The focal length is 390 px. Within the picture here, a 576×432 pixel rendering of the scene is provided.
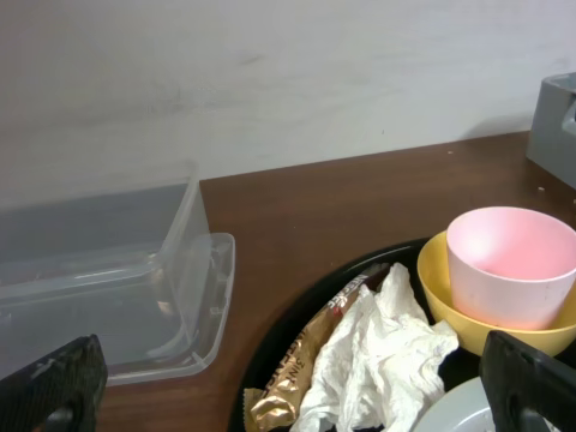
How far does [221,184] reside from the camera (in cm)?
61.1

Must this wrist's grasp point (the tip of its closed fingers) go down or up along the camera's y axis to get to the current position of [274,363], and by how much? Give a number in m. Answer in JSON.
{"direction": "down", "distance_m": 0.074}

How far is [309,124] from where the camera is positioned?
0.597 metres

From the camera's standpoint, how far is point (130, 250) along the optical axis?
0.462 metres

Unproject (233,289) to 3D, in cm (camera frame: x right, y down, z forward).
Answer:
(-5.4, 7.3, 38.6)

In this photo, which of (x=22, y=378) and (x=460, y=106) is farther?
(x=460, y=106)

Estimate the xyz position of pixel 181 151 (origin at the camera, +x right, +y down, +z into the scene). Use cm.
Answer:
(-16.6, -10.0, 61.4)

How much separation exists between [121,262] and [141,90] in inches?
10.04

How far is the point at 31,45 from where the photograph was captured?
52.7 centimetres

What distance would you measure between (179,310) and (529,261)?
0.256 metres

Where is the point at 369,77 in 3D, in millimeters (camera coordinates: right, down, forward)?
(118, -201, 562)

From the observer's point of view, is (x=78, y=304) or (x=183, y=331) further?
(x=183, y=331)

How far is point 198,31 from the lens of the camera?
0.526 meters

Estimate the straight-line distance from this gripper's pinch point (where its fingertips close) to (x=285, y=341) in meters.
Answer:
0.216

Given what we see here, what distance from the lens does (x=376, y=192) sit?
0.511 meters

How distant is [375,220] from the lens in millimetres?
454

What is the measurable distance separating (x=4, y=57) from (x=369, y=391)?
2.027ft

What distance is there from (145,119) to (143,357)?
382mm

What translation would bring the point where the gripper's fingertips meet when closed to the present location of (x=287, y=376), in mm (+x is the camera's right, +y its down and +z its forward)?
(-2, 68, 151)

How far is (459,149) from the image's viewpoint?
0.584 m

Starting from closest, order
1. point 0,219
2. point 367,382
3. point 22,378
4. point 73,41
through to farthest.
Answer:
point 22,378, point 367,382, point 0,219, point 73,41

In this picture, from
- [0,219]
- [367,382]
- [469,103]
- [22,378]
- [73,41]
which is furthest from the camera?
[469,103]

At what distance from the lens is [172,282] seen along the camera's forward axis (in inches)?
11.48

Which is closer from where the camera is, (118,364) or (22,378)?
(22,378)

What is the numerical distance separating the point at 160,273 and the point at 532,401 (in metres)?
0.242

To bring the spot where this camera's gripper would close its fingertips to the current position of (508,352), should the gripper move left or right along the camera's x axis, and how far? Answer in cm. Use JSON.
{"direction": "right", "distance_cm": 4.6}

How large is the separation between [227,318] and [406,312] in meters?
0.165
